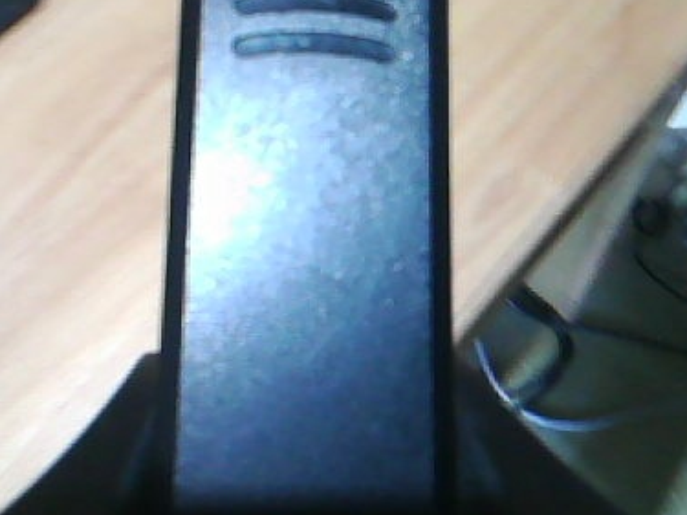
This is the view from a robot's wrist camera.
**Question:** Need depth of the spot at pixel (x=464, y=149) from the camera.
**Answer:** 446 mm.

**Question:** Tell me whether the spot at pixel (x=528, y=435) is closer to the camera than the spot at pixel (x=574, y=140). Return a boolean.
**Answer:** True

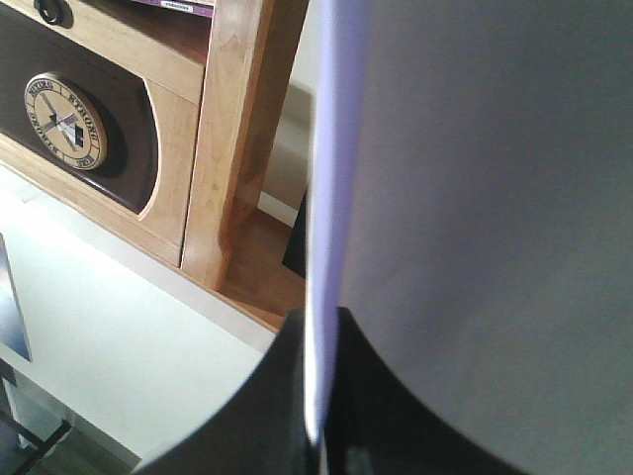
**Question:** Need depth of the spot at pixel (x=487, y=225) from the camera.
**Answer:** 198 mm.

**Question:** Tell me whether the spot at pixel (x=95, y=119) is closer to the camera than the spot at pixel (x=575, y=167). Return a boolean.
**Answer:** False

